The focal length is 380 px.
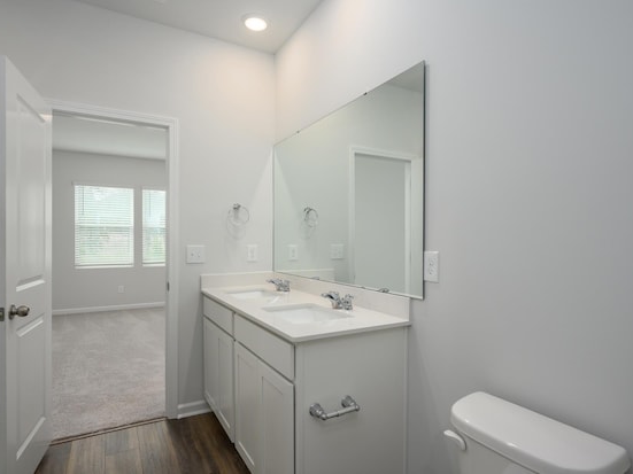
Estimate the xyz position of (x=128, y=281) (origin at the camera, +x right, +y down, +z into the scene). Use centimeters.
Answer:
(-322, 77, 652)

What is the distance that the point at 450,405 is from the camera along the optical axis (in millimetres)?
1492

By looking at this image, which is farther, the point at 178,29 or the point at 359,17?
the point at 178,29

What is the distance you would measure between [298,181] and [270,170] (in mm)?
401

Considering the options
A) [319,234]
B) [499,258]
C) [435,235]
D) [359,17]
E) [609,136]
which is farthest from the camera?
[319,234]

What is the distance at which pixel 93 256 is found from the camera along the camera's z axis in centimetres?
631

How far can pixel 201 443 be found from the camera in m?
2.30

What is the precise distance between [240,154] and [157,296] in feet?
15.5

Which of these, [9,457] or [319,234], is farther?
[319,234]

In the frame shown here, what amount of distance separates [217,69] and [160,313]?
4.51 metres

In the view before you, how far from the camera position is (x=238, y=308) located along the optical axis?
2.01 metres

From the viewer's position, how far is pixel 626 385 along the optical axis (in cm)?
99

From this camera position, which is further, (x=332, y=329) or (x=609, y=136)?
(x=332, y=329)

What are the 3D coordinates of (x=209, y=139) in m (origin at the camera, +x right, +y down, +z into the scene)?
(-0.79, -0.72, 2.82)

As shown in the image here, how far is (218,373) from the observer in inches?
93.8

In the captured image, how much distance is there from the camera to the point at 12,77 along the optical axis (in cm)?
167

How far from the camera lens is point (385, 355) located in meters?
1.65

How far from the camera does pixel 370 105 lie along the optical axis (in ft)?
6.54

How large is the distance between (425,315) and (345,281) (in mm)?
645

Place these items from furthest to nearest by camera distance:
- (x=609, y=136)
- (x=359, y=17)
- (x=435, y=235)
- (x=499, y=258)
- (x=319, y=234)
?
(x=319, y=234)
(x=359, y=17)
(x=435, y=235)
(x=499, y=258)
(x=609, y=136)

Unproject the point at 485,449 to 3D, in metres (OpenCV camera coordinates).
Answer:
(0.47, 0.59, 1.05)

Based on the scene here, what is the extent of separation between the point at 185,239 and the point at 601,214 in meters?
2.40

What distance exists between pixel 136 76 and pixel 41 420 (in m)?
2.18
